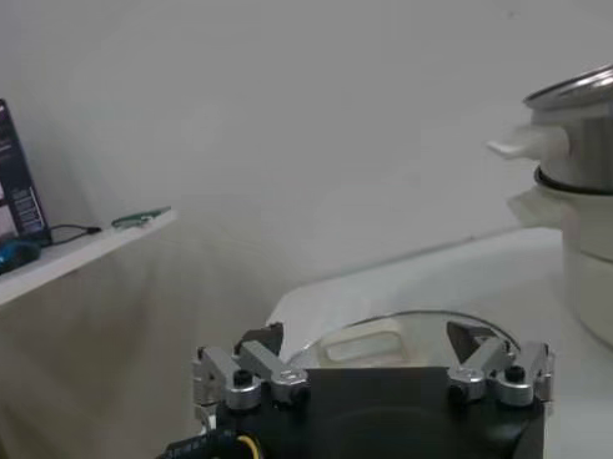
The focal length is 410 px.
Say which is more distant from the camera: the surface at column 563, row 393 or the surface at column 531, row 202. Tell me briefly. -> That would be the surface at column 531, row 202.
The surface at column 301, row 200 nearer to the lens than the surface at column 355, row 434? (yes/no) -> no
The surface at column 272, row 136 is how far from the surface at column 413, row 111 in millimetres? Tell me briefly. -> My estimate is 239 mm.
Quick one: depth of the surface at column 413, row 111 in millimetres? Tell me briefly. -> About 643 mm from the camera.
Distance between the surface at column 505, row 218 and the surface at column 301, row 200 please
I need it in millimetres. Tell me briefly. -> Somewhere around 347 mm.
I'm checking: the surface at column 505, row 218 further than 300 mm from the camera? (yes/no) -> yes
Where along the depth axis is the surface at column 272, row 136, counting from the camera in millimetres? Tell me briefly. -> 709 mm or so.
